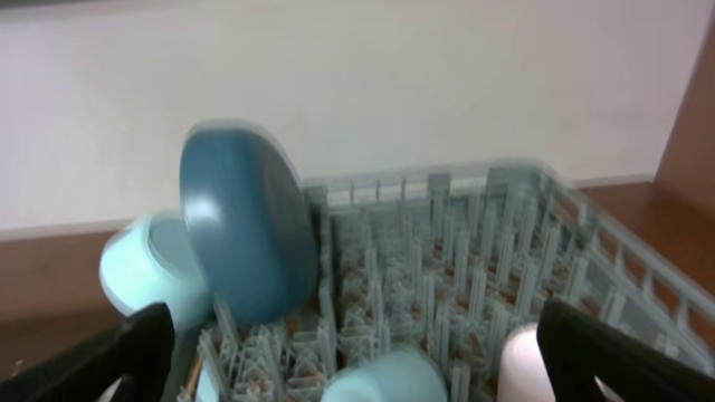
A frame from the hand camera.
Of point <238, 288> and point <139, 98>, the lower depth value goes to point <238, 288>.
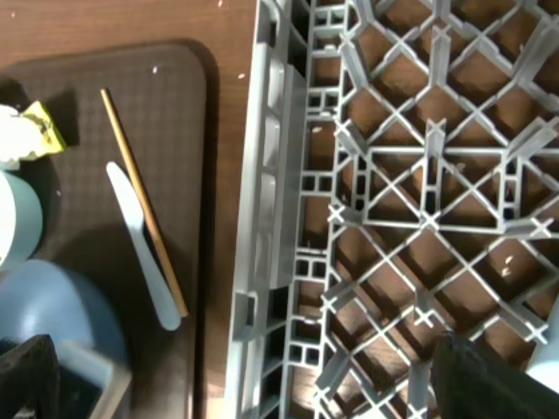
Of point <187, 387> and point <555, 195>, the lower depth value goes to point <555, 195>.
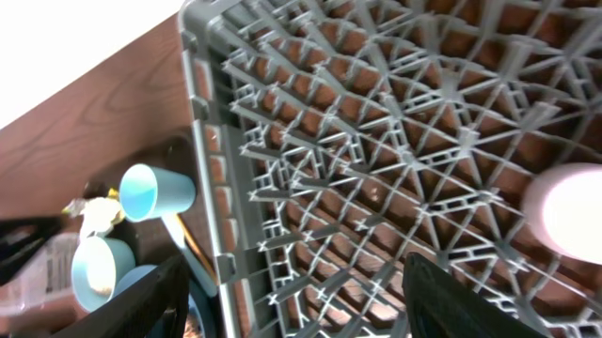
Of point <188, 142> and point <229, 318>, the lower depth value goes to point <229, 318>.
